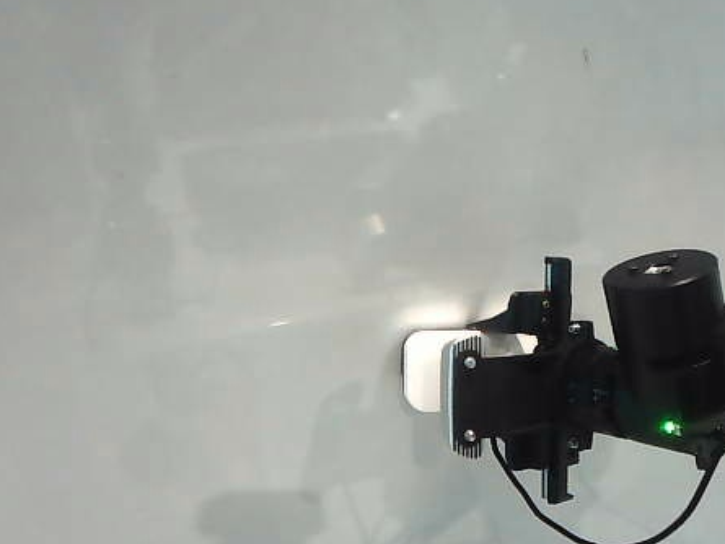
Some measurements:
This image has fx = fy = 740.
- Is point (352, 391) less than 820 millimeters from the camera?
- yes
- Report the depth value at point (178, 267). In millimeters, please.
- approximately 546 millimeters
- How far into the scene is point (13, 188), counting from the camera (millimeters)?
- approximately 504 millimeters
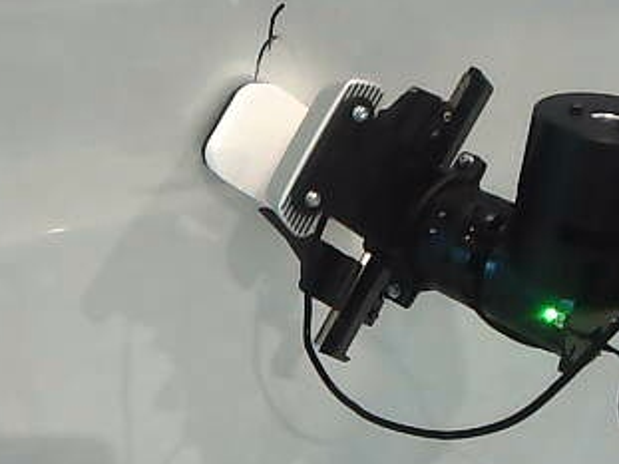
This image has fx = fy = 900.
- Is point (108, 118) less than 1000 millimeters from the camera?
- yes
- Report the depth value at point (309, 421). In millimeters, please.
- approximately 650 millimeters
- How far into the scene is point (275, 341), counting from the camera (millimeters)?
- approximately 607 millimeters
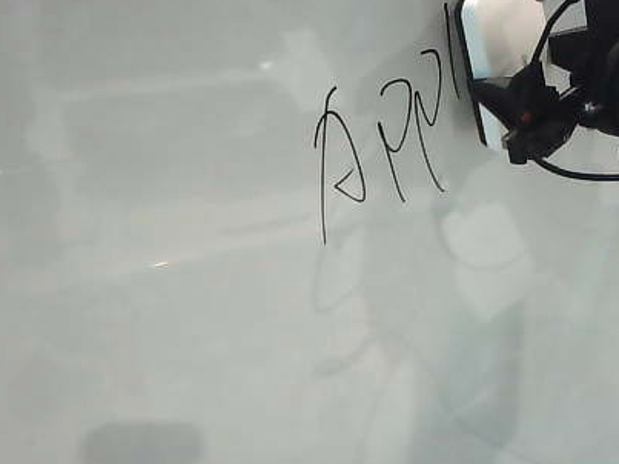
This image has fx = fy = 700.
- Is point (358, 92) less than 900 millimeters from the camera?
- yes
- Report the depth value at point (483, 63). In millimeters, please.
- approximately 491 millimeters
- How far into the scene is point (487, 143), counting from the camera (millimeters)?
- approximately 541 millimeters
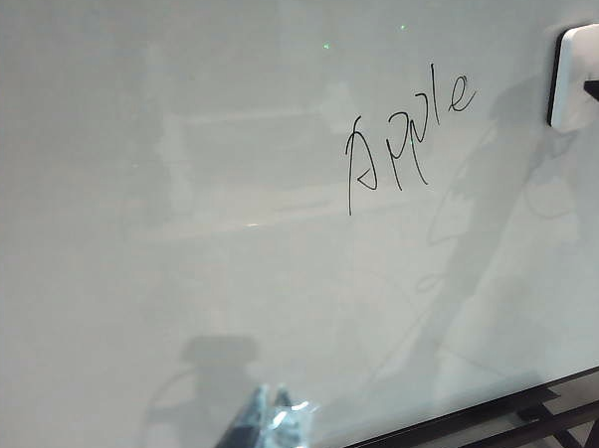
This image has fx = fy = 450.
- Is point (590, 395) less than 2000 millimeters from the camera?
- yes
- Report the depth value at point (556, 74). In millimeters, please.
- approximately 534 millimeters
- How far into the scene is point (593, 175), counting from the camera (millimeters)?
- approximately 613 millimeters
